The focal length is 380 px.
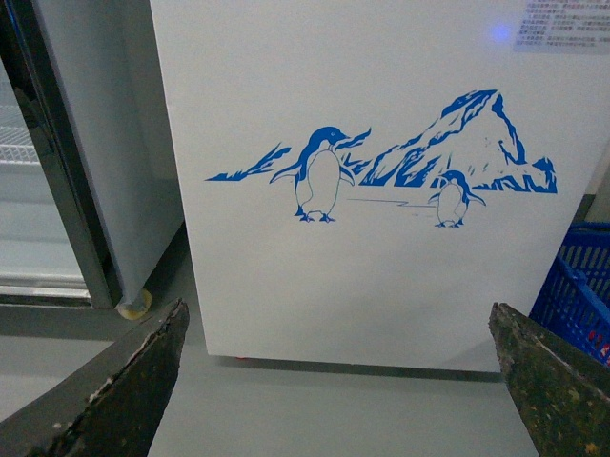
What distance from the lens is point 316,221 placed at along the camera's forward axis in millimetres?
475

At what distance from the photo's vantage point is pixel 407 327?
56.0 cm

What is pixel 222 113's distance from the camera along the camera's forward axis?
41.7cm

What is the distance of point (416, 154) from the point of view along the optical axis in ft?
1.404

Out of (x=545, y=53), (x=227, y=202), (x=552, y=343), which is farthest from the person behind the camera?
(x=227, y=202)

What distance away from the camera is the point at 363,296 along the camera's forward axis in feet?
1.744

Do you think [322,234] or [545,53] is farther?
[322,234]

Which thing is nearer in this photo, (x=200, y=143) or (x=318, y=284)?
(x=200, y=143)

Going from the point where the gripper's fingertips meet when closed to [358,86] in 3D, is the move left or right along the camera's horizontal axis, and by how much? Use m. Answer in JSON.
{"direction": "right", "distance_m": 0.048}

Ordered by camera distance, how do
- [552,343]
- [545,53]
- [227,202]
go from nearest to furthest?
[552,343]
[545,53]
[227,202]

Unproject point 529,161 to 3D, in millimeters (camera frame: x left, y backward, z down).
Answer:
(-252, -424, -81)

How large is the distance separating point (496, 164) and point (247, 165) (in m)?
0.284

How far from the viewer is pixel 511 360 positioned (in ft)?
0.297

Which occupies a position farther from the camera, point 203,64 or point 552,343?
point 203,64

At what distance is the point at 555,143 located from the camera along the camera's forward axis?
41.2cm

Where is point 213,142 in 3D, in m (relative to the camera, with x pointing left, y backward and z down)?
(0.105, -0.434, -0.105)

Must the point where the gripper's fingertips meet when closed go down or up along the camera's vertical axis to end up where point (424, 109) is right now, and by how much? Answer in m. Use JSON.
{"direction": "up", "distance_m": 0.154}

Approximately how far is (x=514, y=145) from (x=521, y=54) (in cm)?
9.2

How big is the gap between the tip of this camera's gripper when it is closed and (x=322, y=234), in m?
0.383

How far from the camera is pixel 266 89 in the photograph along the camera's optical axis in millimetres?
402

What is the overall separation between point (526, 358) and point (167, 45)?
0.422m

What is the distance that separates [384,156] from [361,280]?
0.174 m

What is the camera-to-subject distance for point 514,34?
14.27 inches

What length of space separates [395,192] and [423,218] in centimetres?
5.1

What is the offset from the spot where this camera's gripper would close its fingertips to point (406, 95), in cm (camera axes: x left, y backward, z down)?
(-9.8, -29.6, -16.6)

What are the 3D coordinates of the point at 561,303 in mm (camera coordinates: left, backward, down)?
(-417, -611, 113)

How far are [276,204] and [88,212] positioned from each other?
282 mm
